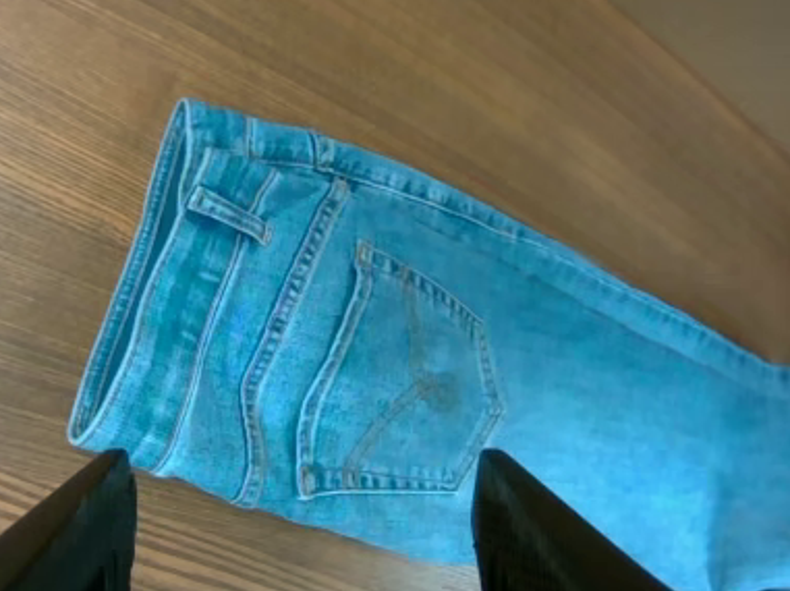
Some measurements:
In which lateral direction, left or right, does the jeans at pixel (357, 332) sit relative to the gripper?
Right!
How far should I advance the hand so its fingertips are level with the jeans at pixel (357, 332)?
The jeans at pixel (357, 332): 24.7 cm.
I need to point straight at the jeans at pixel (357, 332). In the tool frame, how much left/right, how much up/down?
It's 2.6 cm right and 13.9 cm down in the gripper's frame.
